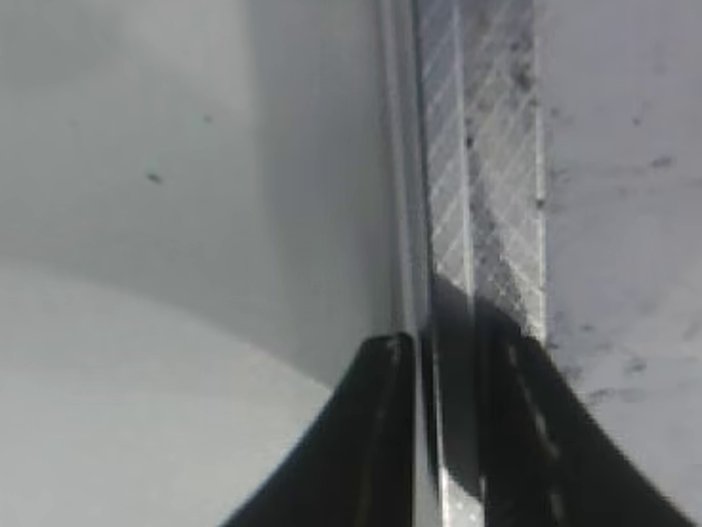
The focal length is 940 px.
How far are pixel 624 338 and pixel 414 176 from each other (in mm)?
38

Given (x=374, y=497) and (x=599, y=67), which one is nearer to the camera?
(x=374, y=497)

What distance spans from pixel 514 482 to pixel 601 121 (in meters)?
0.044

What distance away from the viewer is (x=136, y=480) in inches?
5.00

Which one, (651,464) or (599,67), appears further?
(651,464)

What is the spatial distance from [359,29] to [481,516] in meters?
0.066

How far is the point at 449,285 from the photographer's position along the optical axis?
114 millimetres

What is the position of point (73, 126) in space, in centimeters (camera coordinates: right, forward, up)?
(-3.1, 10.7, 1.5)

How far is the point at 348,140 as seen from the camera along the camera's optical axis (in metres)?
0.114

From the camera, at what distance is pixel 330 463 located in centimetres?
8.9

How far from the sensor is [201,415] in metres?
0.125

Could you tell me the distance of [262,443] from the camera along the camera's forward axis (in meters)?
0.129

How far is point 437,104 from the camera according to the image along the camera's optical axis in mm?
106

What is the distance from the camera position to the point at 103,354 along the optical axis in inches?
4.69

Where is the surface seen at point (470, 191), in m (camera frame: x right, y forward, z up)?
(0.014, 0.111, 0.008)

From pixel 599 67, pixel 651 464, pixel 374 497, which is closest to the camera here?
pixel 374 497

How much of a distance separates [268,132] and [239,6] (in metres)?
0.015

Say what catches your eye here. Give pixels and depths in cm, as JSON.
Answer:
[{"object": "frame rail", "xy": [472, 75], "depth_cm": 10.5}]
